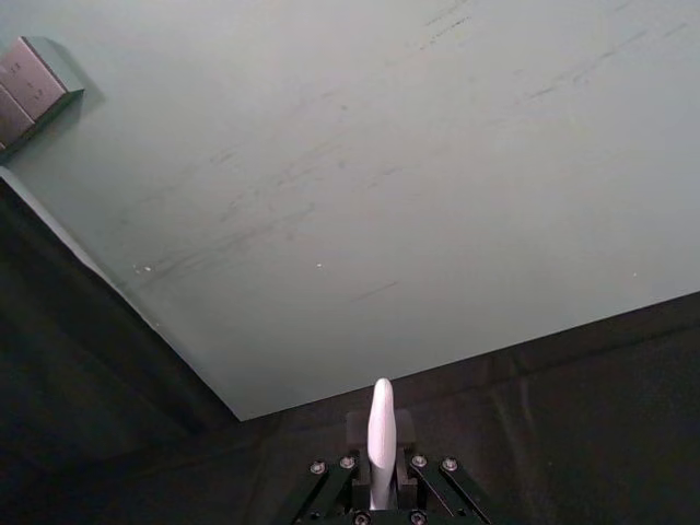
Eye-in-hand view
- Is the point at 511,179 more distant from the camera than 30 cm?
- Yes.
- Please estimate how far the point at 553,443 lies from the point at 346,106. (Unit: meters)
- ~0.500 m.
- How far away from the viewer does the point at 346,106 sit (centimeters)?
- ~62.5 cm.
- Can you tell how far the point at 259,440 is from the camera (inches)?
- ~19.6 in.
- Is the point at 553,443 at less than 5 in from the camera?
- No.
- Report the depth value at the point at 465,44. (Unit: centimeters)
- ~55.8 cm.
